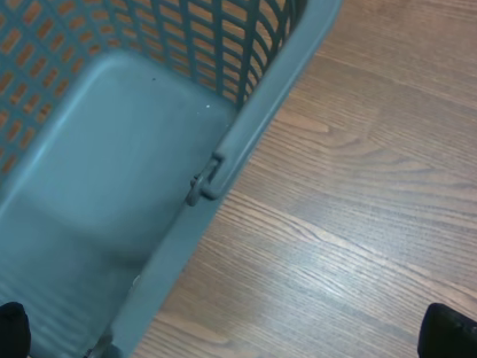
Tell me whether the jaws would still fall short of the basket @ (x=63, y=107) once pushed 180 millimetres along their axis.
Yes
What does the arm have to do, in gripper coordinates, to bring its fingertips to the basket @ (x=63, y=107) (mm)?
Move 195 millimetres to the left, 37 millimetres down and 397 millimetres forward.
